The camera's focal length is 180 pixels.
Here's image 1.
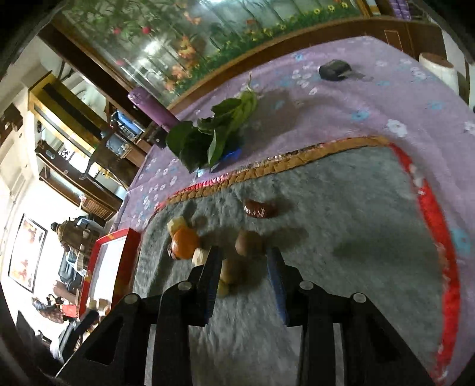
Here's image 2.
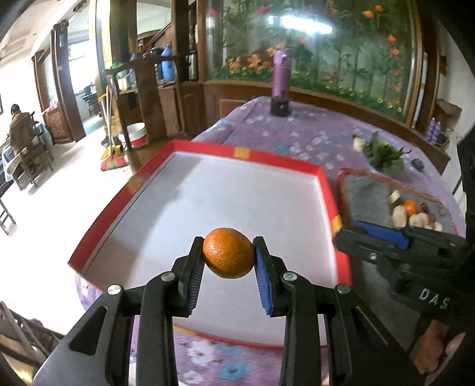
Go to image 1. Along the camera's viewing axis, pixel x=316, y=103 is 224 millimetres out.
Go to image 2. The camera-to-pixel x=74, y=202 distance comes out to 1337 millimetres.
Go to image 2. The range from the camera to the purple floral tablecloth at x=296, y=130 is 451 millimetres.
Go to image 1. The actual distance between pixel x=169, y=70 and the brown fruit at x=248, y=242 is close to 1486 millimetres.
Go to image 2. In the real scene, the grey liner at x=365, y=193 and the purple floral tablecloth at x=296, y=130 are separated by 268 millimetres, point to point.
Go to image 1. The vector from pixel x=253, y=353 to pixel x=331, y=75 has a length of 382 millimetres.
